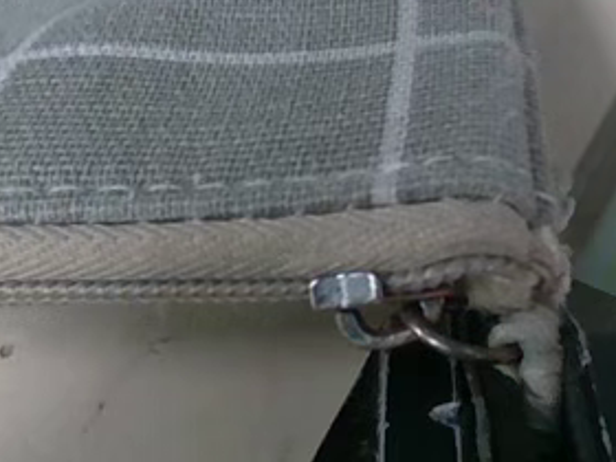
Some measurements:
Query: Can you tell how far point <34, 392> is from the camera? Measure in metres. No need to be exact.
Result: Approximately 0.13 m
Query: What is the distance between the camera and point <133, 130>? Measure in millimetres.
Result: Approximately 81 mm
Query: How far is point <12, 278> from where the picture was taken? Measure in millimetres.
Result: Approximately 79 mm
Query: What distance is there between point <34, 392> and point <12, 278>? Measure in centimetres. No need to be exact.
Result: Approximately 6 cm
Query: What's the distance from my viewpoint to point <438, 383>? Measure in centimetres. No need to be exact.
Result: Approximately 7 cm
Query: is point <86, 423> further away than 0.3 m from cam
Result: No
